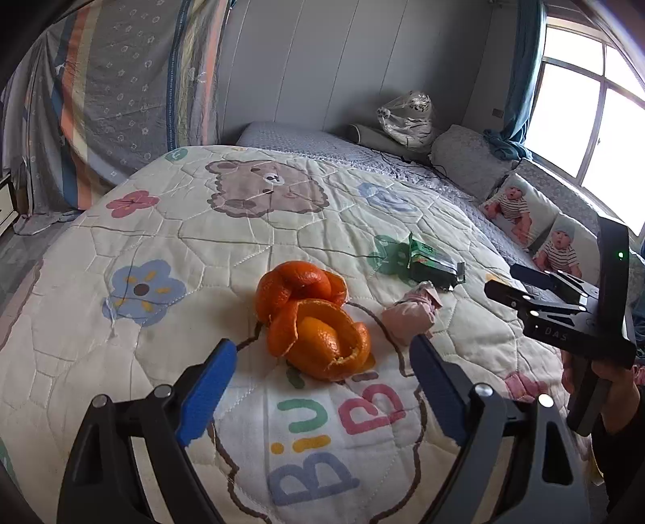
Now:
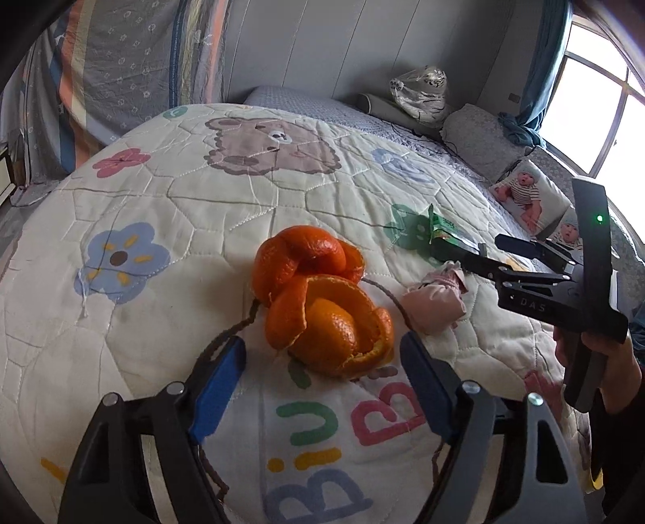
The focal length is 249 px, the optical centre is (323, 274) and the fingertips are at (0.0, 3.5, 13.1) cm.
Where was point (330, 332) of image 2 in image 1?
[316, 341]
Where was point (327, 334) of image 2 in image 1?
[314, 343]
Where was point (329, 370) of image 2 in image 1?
[318, 373]
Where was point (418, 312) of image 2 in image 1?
[394, 327]
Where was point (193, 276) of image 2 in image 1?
[206, 304]
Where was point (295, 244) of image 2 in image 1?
[288, 276]
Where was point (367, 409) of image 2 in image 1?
[352, 405]
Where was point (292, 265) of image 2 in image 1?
[286, 292]
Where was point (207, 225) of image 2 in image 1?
[214, 262]
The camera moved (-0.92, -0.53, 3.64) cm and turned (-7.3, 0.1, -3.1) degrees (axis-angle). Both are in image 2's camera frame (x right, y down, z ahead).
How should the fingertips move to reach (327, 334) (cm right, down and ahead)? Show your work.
In image 1: (314, 343)
Lens distortion: small
Corrected for the turn = (314, 343) rotated by (7.3, -0.1, 3.1) degrees = (311, 309)
Shift in y = 309 - 334 = -25 px
Pixels from centre = 309 - 274 = 35 px
Depth = (focal length * move down - pixels from centre * move ahead) / shift = (249 * (-0.53) - 35 * 3.64) / (-25) = (-131.97 - 127.4) / (-25) = -259.37 / (-25) = 10.4 cm
Right of the camera = (x - centre x) * depth / focal length = (327 - 323) * 10.4 / 249 = 0.2 cm
Down from the camera = (y - centre y) * depth / focal length = (334 - 274) * 10.4 / 249 = 2.5 cm
From the fingertips = (right, down, depth) - fingertips = (0.2, 2.5, 10.4) - (0.0, 3.5, 13.1) = (0.2, -1.0, -2.7) cm
Between the fingers? maybe
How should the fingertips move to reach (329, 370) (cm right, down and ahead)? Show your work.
In image 1: (318, 373)
Lens distortion: too large to triangulate
Depth by eye ≈ 11.5 cm
Right of the camera ≈ 0.3 cm
Down from the camera ≈ 4.7 cm
From the fingertips = (right, down, depth) - fingertips = (0.3, 4.7, 11.5) - (0.0, 3.5, 13.1) = (0.3, 1.2, -1.6) cm
Between the fingers? yes
